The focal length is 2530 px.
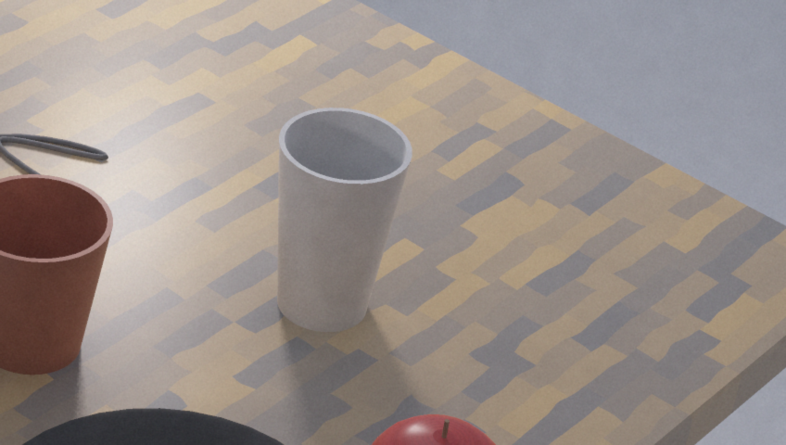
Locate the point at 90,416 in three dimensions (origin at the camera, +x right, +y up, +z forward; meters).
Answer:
(-0.154, -0.099, 1.288)

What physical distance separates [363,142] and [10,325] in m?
0.222

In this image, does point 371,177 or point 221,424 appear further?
point 371,177

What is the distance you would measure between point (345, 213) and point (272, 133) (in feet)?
0.728

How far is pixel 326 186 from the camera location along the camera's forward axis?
1.338m

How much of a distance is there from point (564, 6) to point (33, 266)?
1912 millimetres

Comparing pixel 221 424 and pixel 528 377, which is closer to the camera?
pixel 221 424

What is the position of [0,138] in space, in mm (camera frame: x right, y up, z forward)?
(-234, 50, 1510)

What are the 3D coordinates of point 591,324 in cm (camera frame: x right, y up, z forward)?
(11.3, -5.8, 144.5)

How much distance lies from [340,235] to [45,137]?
0.246 metres

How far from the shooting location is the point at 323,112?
138.8 cm

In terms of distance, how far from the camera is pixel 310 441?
132.9 centimetres

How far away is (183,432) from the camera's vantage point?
4.248 feet

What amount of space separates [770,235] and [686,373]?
0.158 m

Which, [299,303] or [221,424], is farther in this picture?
[299,303]

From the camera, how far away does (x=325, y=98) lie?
5.251ft

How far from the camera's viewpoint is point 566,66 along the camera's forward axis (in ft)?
9.915

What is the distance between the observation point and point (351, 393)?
4.482 feet

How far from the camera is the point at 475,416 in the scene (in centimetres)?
136.4

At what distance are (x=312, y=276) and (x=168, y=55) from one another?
290 millimetres

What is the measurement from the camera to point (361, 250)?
1372 mm
